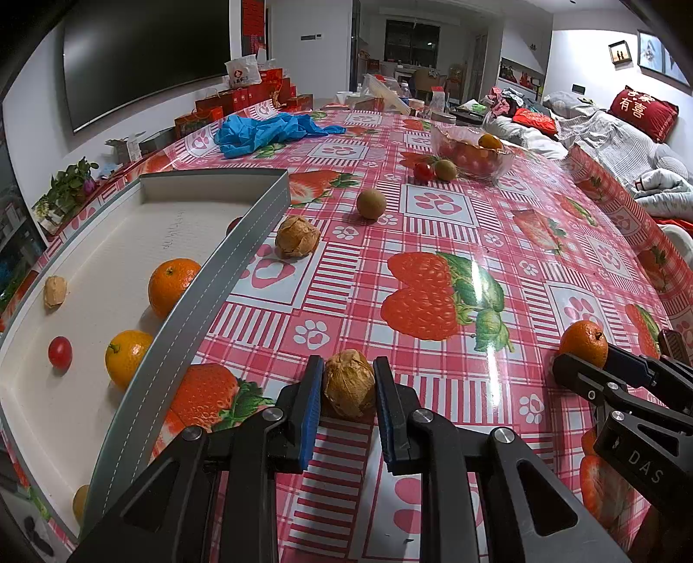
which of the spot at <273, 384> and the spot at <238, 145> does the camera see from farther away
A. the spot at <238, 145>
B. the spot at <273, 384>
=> A
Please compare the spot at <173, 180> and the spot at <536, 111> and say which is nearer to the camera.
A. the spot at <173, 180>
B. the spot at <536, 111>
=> A
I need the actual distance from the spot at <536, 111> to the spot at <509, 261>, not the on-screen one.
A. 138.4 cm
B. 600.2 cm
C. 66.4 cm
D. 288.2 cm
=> D
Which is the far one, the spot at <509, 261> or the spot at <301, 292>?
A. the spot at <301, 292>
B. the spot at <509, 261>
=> B
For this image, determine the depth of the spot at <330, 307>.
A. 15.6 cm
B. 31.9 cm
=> A
